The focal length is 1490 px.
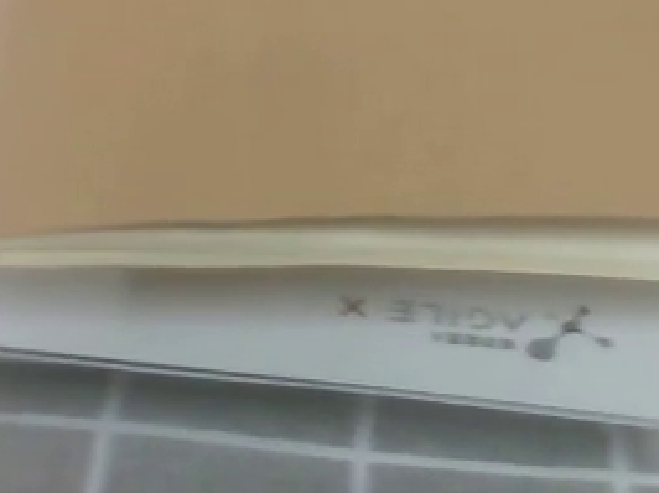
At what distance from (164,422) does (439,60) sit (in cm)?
8.5

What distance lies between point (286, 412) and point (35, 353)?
0.048 m

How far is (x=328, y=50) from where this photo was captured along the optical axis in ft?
0.930

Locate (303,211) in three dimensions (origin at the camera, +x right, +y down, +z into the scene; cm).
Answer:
(-0.4, -0.6, 25.2)

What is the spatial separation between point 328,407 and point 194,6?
3.30 inches

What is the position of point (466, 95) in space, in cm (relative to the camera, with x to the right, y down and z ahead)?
(2.5, -2.7, 27.2)

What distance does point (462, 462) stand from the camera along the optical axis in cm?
27.0

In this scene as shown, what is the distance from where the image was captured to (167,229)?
0.253 m

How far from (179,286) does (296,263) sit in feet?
0.099

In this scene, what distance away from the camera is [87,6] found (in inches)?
11.72

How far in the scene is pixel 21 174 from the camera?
0.263 m

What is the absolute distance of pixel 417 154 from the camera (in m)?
0.261

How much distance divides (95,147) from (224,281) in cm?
3.4

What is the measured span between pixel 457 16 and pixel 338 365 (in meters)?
0.074

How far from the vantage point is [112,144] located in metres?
0.267

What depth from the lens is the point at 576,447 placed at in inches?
10.76

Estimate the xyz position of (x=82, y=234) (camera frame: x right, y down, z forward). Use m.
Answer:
(-0.042, -0.002, 0.253)

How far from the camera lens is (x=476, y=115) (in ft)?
0.880
